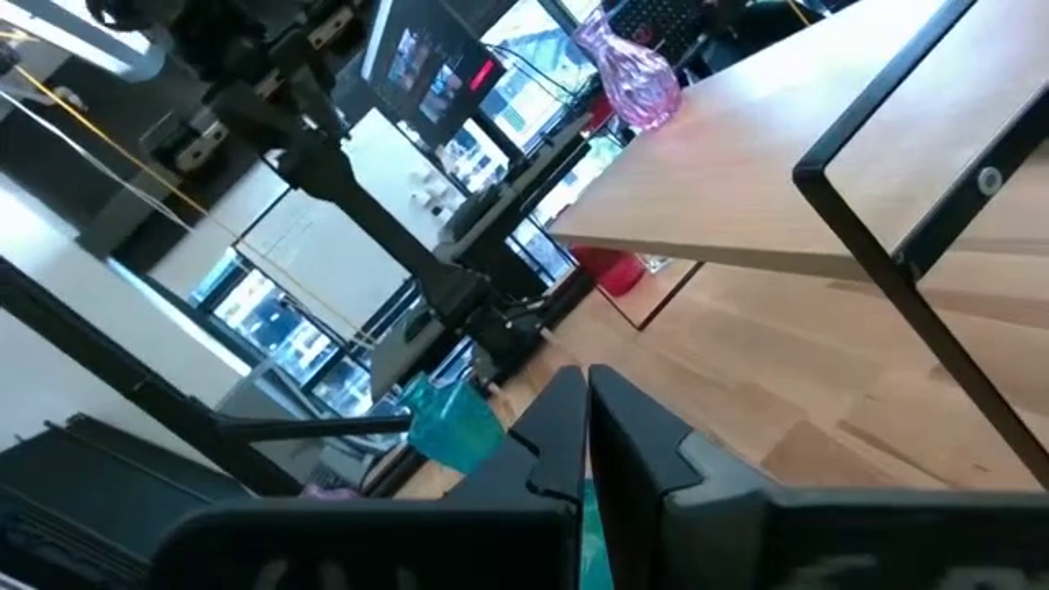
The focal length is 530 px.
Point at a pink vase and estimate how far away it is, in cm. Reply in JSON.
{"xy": [640, 79], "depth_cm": 46.1}
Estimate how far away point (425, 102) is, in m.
1.423
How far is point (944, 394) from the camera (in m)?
0.263
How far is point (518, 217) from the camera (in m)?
1.165
